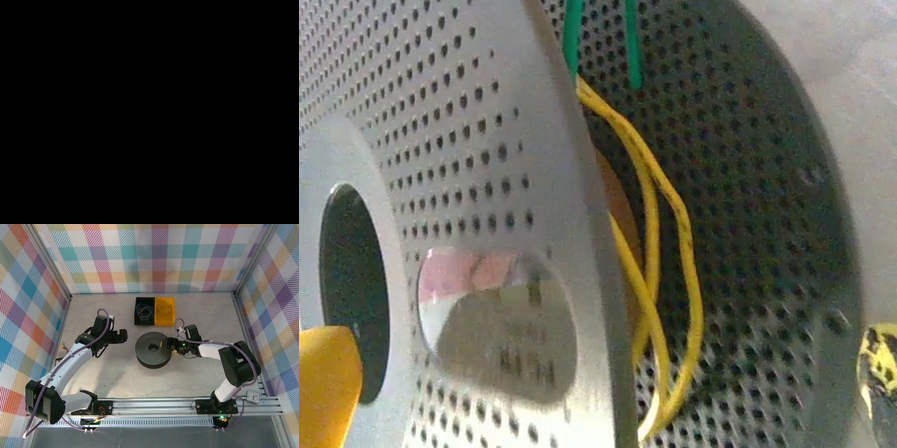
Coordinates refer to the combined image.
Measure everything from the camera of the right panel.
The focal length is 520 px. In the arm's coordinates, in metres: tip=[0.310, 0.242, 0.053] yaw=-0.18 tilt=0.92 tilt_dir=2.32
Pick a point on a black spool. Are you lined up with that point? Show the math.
Black spool: pixel (450, 104)
Where the gripper would land if lowered straight down: (608, 353)
Offset right in the image ≈ -0.007 m
Offset up in the image ≈ 0.043 m
Image right, in the arm's axes = (cos(yaw), sin(yaw)) = (cos(-0.18), sin(-0.18)) = (0.984, -0.179)
Image up, in the arm's axes = (-sin(yaw), cos(yaw)) = (0.179, 0.984)
Move = offset right * image right + offset up * image up = -0.007 * (0.984, -0.179) + 0.043 * (0.179, 0.984) = (0.001, 0.044) m
New position = tip + move = (0.310, 0.242) + (0.001, 0.044) = (0.311, 0.286) m
Distance to move = sqrt(0.001^2 + 0.044^2) = 0.044 m
Lined up (within 0.02 m)? 0.044 >= 0.02, so no
